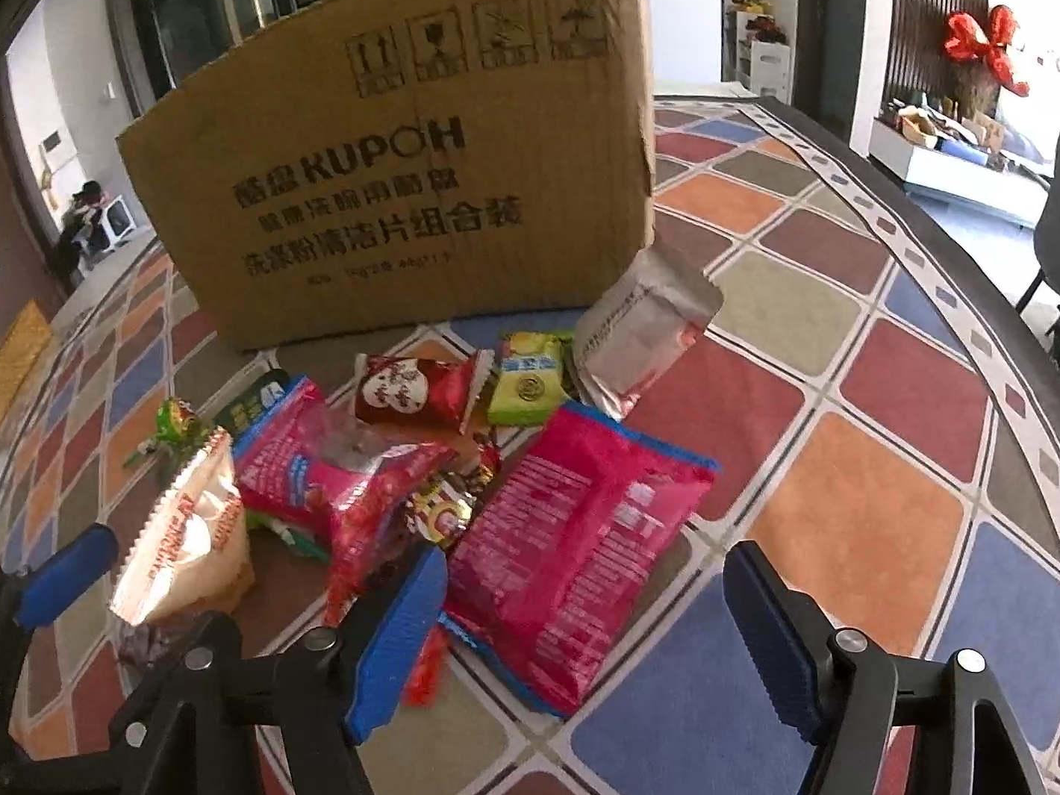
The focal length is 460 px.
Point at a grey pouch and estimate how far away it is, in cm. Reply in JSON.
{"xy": [639, 339], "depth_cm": 14.4}
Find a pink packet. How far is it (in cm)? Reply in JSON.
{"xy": [578, 547], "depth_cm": 11.4}
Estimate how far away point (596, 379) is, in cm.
15.3
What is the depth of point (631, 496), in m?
0.122
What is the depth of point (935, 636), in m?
0.098
